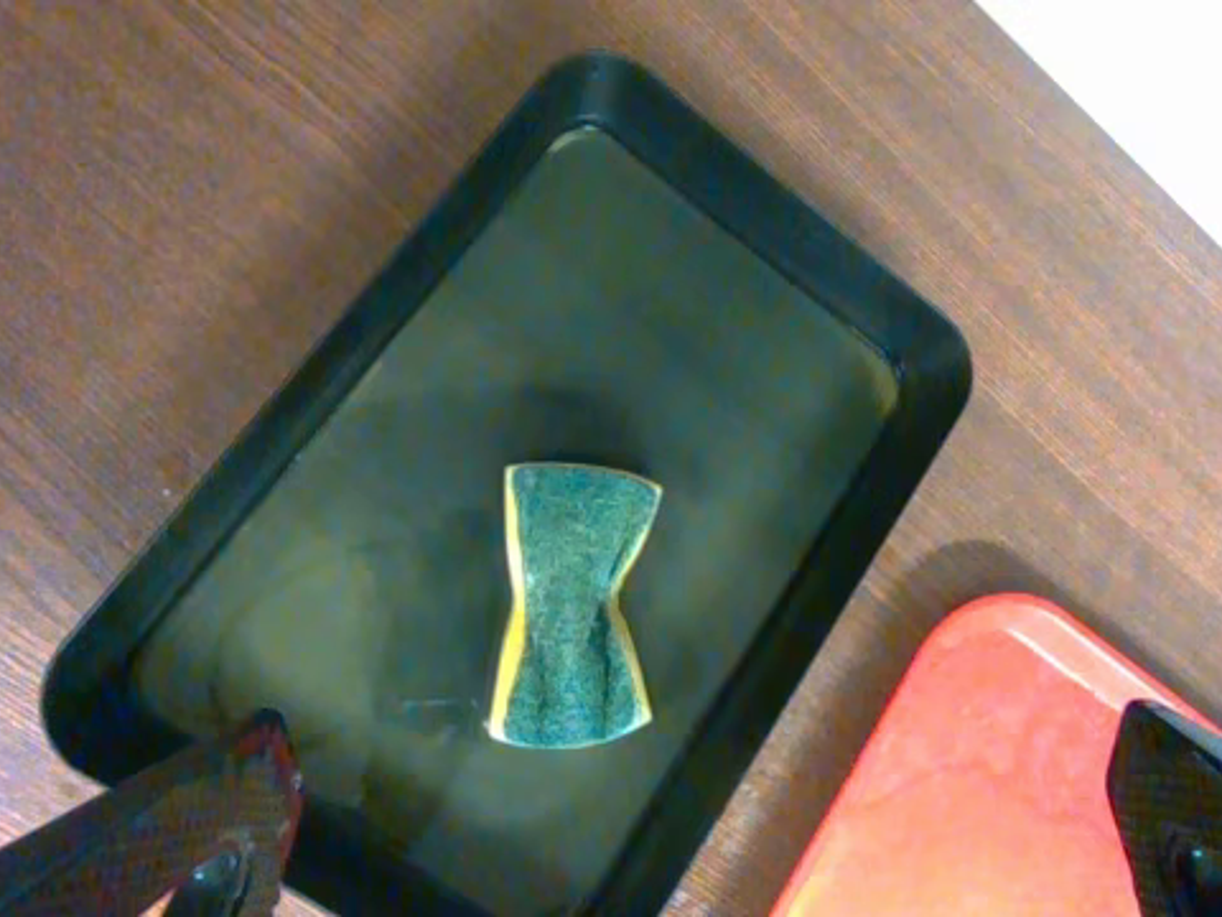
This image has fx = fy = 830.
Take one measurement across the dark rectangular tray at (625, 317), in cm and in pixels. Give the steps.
Physical span ≈ 28.2 cm
Edge pixels: (291, 861), (818, 219)
Span in pixels = √((818 - 291)² + (861 - 219)²) = 831 px
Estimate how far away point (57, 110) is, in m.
0.272
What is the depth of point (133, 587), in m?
0.234
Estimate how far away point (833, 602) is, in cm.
29.9
